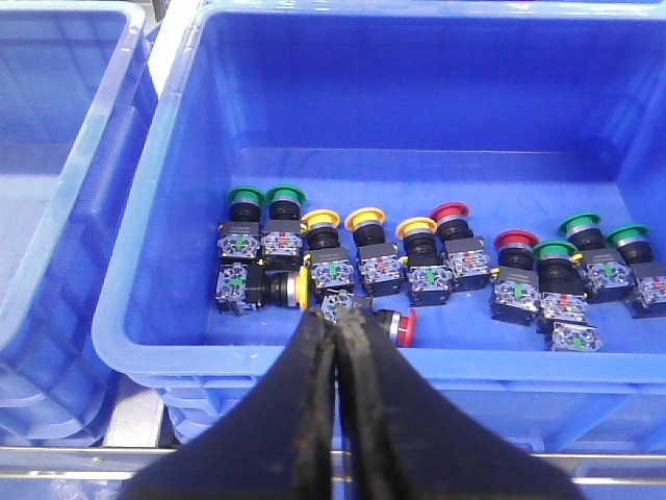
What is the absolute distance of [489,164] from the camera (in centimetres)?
54.9

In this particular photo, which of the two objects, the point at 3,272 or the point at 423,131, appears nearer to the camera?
the point at 3,272

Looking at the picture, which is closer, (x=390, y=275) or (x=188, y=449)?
(x=188, y=449)

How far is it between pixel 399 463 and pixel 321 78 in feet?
1.488

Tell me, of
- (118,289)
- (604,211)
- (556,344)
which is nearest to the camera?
(118,289)

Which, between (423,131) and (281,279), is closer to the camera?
(281,279)

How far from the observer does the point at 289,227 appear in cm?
45.7

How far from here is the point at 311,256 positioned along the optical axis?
44.0cm

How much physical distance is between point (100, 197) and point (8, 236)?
0.674 ft

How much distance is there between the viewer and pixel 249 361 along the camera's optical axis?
24.8cm

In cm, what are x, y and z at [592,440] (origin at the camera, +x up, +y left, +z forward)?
(-14.8, -17.9, 35.7)

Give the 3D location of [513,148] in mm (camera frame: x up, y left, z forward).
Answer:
(85, -195, 555)

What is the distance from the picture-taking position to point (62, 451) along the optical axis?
0.357 metres

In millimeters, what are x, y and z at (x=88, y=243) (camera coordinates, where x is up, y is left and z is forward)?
(-11, 160, 336)

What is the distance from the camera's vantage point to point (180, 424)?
341 millimetres

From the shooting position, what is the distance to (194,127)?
0.391 m

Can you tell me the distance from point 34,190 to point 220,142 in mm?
199

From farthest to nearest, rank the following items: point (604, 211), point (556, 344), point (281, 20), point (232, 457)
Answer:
1. point (604, 211)
2. point (281, 20)
3. point (556, 344)
4. point (232, 457)

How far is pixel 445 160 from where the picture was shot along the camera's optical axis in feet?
1.807

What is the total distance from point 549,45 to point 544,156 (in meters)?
0.138

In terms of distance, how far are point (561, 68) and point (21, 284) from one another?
459mm

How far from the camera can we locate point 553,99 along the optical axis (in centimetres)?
50.2
